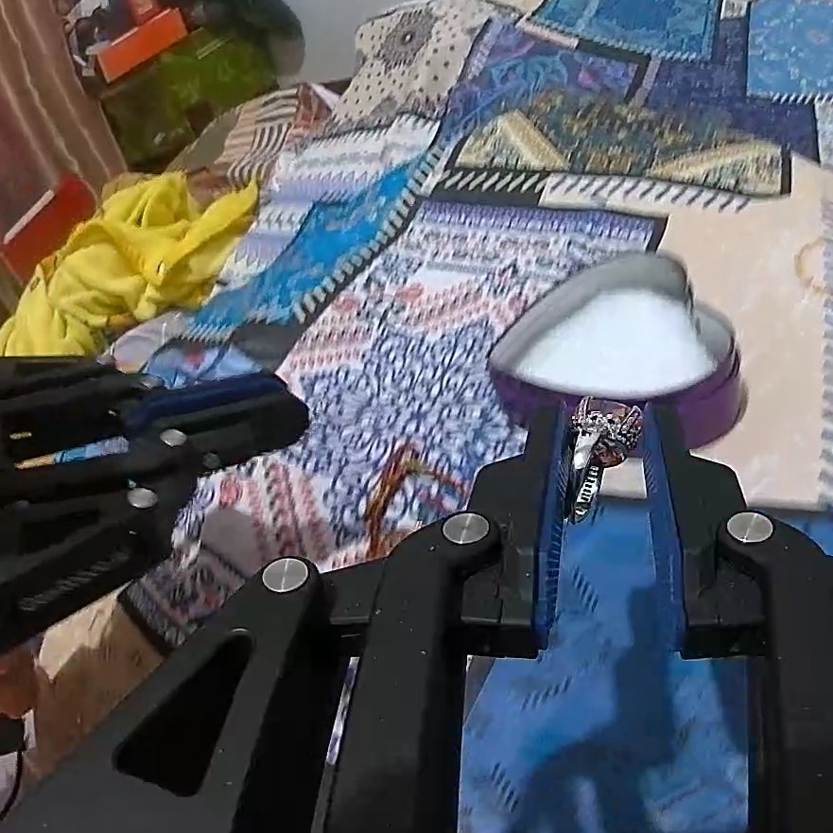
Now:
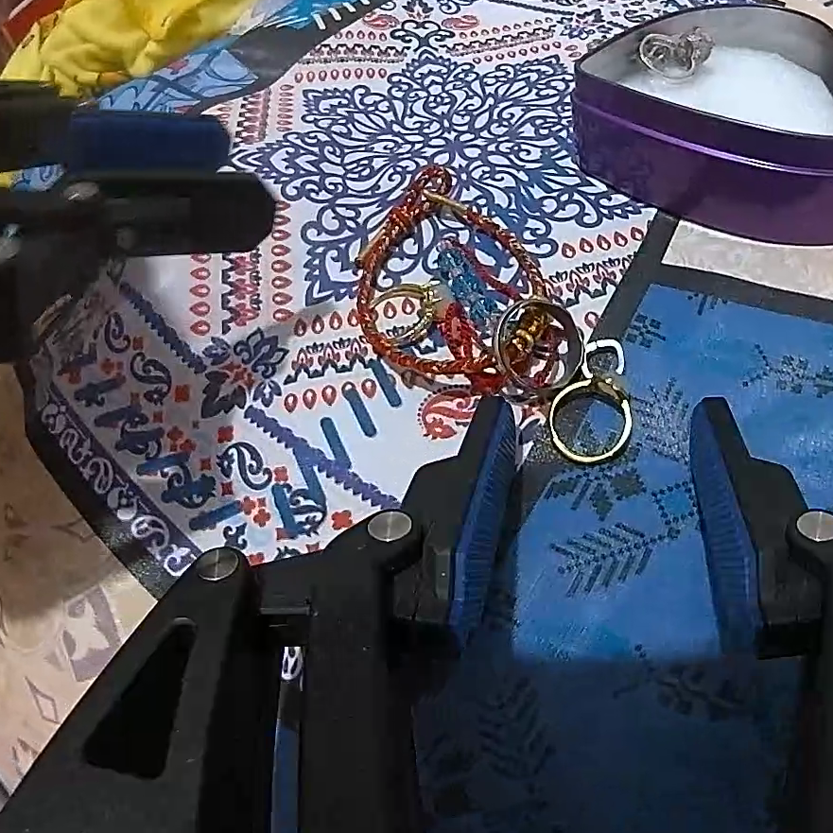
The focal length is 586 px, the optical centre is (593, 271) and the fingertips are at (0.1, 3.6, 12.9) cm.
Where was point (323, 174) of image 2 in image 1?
[329, 450]
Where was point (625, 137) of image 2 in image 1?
[533, 401]
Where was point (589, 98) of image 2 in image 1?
[502, 381]
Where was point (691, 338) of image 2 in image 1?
[588, 541]
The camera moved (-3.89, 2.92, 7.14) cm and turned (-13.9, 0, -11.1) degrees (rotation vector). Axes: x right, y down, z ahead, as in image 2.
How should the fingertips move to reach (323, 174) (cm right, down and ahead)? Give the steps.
In image 1: (329, 450)
Lens distortion: too large to triangulate
Depth by eye ≈ 17.6 cm
Right of the camera ≈ -8.9 cm
Down from the camera ≈ -3.2 cm
From the fingertips = (right, down, depth) - fingertips = (-8.9, -3.2, 17.6) - (0.1, 3.6, 12.9) = (-9.0, -6.8, 4.7) cm
Would closing now pinch that exact spot? no
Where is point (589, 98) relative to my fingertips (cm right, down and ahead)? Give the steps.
In image 1: (502, 381)
Lens distortion: small
Corrected for the turn = (502, 381) rotated by (13.9, 0, 11.1) degrees = (498, 219)
Shift in y = 219 - 98 = 121 px
Pixels from centre = 219 - 271 = -52 px
Depth = (focal length · move down - pixels from centre · move ahead) / shift = (586 · 2.92 - (-52) · 7.14) / 121 = (1711.12 - (-371.28)) / 121 = 2082.4 / 121 = 17.2 cm
Right of the camera = (x - centre x) · depth / focal length = (589 - 593) · 17.2 / 586 = -0.1 cm
Down from the camera = (y - centre y) · depth / focal length = (98 - 271) · 17.2 / 586 = -5.1 cm
From the fingertips = (right, down, depth) - fingertips = (-0.1, -5.1, 17.2) - (0.1, 3.6, 12.9) = (-0.2, -8.7, 4.3) cm
Would closing now pinch that exact spot? no
